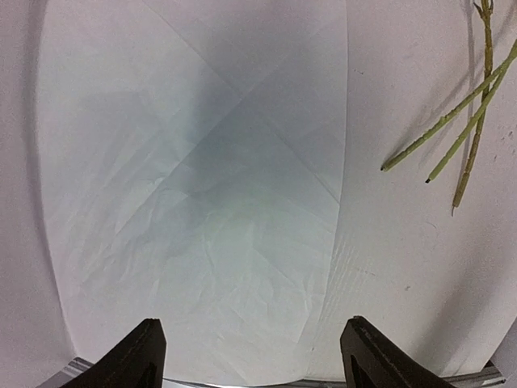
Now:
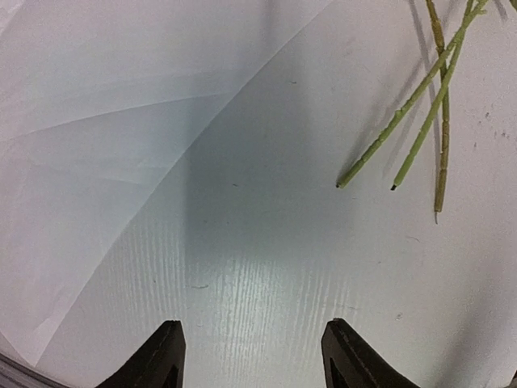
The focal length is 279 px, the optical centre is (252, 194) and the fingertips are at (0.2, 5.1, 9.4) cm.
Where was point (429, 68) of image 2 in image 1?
[473, 84]
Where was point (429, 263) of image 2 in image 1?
[439, 247]
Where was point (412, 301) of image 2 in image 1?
[420, 277]
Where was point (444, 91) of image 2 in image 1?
[482, 111]
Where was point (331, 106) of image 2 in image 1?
[388, 100]
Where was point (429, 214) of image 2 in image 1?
[448, 207]
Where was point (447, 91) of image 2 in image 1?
[484, 111]
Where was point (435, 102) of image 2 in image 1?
[474, 118]
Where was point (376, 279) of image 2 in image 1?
[397, 253]
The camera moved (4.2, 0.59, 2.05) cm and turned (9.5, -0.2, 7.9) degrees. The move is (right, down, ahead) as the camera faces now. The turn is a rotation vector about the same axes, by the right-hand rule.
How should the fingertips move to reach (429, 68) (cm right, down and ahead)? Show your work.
In image 1: (473, 84)
Lens distortion: too large to triangulate
Depth by eye ≈ 16.9 cm
Right of the camera ≈ 13.5 cm
Down from the camera ≈ -9.7 cm
Offset = (right, down, depth) - fingertips = (13.5, -9.7, 16.9) - (0.2, 5.1, 9.4) = (13.3, -14.8, 7.5) cm
Is that point where the fingertips would close? no
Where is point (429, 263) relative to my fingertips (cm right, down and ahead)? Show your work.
In image 1: (439, 247)
Lens distortion: too large to triangulate
Depth by eye ≈ 17.9 cm
Right of the camera ≈ 13.5 cm
Down from the camera ≈ 5.2 cm
Offset = (right, down, depth) - fingertips = (13.5, 5.2, 17.9) - (0.2, 5.1, 9.4) = (13.3, 0.1, 8.5) cm
Is that point where the fingertips would close? no
